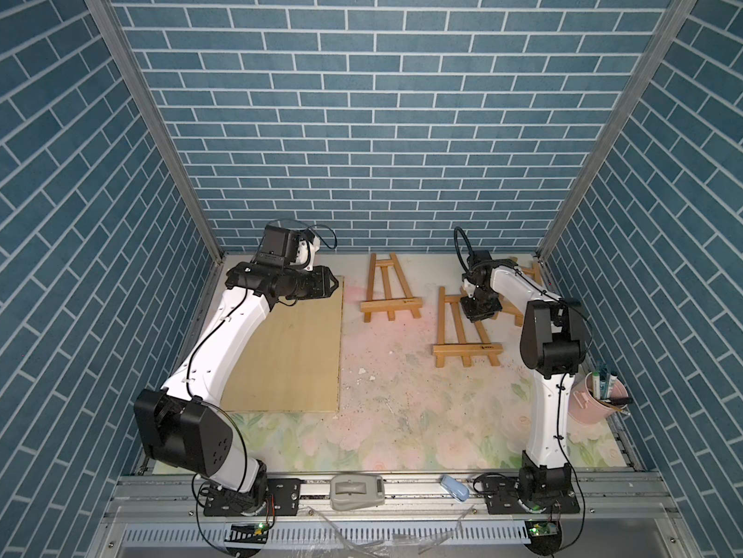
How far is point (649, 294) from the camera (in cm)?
80.1
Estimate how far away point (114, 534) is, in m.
0.72
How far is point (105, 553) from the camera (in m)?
0.69
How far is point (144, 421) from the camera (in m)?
0.42
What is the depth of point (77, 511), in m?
0.67
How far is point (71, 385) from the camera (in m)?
0.65
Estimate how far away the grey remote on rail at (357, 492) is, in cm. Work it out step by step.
Edge pixels: (357, 474), (357, 509)
Physical size ~ 7.6 cm
Size in the image = 509 - 474 = 35 px
Focal length ~ 340 px
Depth = focal length * physical size / size in the image = 340 * 7.6 / 35 = 73.8 cm
